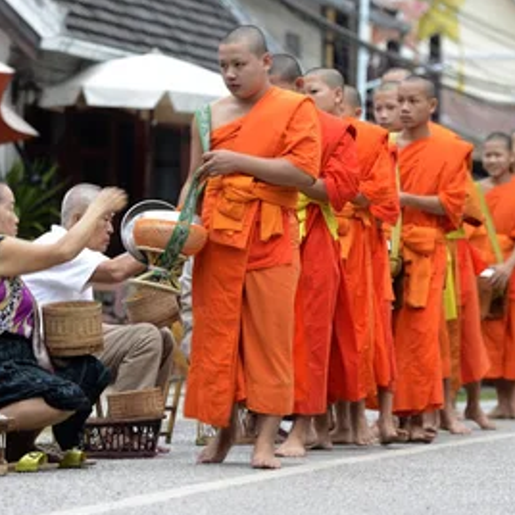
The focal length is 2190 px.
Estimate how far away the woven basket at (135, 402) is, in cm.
1027.3
